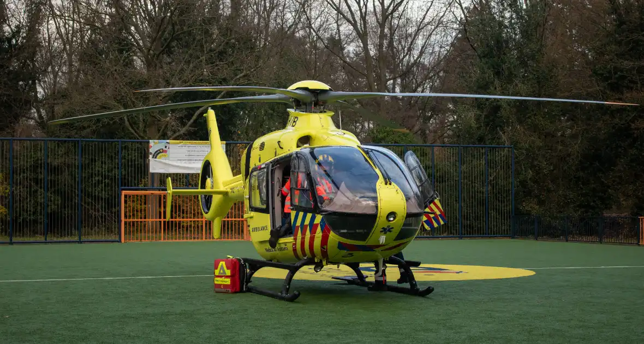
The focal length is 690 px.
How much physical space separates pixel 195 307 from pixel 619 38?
23.6 meters

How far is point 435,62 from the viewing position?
41.9 m

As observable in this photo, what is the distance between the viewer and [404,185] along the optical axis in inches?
370

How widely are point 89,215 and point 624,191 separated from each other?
21.1 meters

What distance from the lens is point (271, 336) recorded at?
6934 millimetres

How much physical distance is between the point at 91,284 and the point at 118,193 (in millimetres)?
15812

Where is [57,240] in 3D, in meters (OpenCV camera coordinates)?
(-9.04, 2.34, 23.67)

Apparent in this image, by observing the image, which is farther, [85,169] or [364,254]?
[85,169]

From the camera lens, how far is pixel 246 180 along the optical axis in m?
11.9

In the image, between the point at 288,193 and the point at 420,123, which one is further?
the point at 420,123

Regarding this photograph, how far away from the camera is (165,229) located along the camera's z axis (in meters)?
25.7

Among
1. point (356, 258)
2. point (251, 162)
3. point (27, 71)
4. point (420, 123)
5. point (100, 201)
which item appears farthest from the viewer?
point (420, 123)

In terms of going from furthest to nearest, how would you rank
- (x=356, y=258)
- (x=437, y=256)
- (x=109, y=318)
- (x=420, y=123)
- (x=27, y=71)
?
(x=420, y=123) > (x=27, y=71) > (x=437, y=256) > (x=356, y=258) > (x=109, y=318)

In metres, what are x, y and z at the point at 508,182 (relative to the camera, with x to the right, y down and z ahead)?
(7.67, 0.44, 28.48)

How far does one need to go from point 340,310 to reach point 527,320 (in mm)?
2261

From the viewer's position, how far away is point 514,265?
51.1 feet

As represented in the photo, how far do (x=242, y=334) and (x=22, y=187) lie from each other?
22690mm

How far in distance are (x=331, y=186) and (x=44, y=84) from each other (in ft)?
94.5

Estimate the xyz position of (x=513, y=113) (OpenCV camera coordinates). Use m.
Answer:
(8.92, -2.73, 32.22)

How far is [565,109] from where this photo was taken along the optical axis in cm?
3034

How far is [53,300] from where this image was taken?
969cm

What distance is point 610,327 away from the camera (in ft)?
24.3

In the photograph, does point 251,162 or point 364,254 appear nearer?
point 364,254
